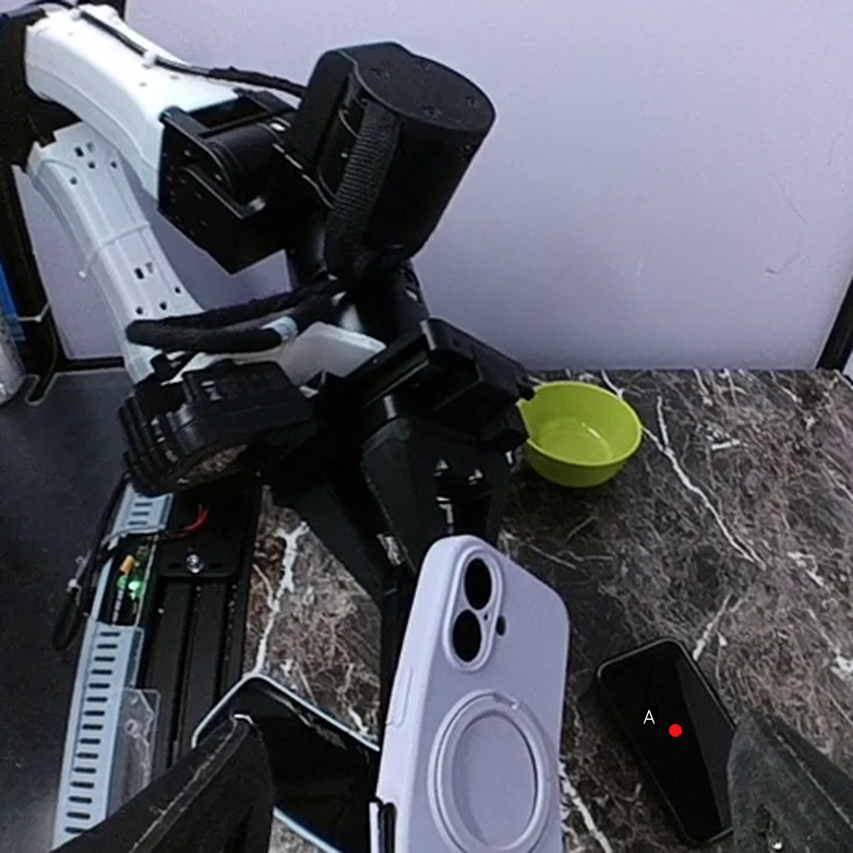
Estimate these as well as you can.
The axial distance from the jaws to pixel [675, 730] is 201 mm.
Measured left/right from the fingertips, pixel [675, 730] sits 117 mm right.
